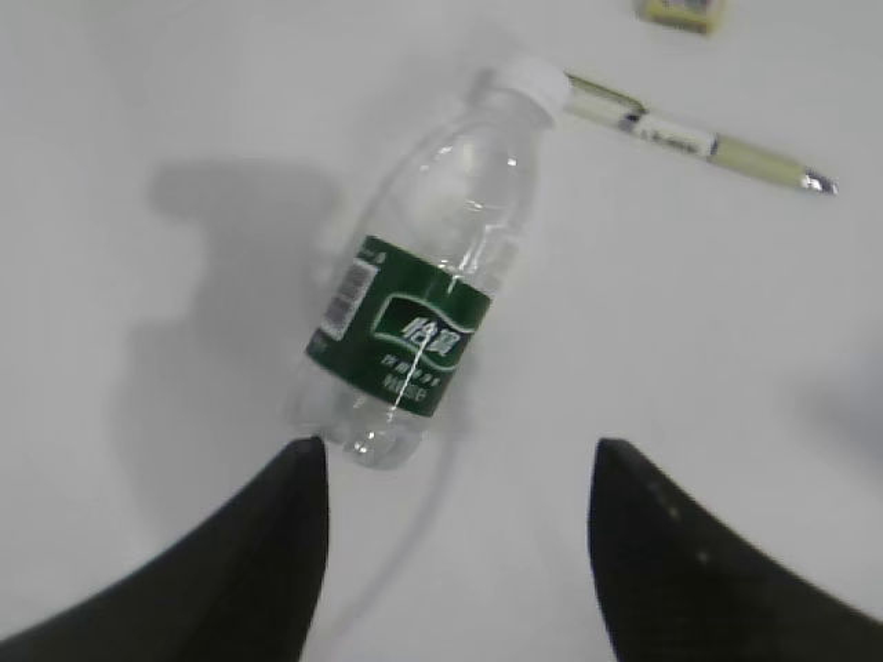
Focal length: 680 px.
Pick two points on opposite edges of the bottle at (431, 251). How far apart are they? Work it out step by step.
Real span ≈ 17.7 cm
Edges: (335, 445), (529, 56)
Apparent span = √((529 − 335)² + (445 − 56)²) = 435 px
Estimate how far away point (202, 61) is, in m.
0.34
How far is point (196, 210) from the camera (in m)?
0.33
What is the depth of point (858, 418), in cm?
28.3
